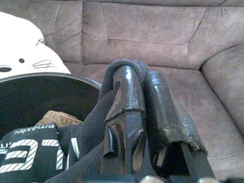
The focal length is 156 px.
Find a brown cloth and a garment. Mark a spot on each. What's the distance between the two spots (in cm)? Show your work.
Brown cloth: pixel (57, 117), depth ≈ 32.9 cm
Garment: pixel (90, 132), depth ≈ 12.4 cm
Difference across the image ≈ 11.5 cm
Depth difference = 32.9 - 12.4 = 20.5 cm
Total distance = √(difference across the image² + depth difference²) = √(11.5² + 20.5²) = 23.5 cm
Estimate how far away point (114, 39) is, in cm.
80.0
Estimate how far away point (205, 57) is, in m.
0.814
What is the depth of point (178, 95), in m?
0.663
